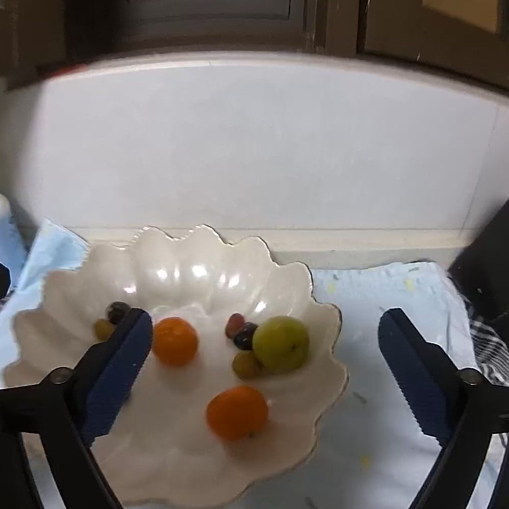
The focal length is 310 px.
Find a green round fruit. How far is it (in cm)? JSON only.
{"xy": [282, 337], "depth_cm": 23.8}
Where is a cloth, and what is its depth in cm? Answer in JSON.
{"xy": [369, 466], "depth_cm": 18.0}
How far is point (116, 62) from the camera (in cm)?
27.5
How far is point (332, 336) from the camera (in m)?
0.23
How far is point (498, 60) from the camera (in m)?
0.31
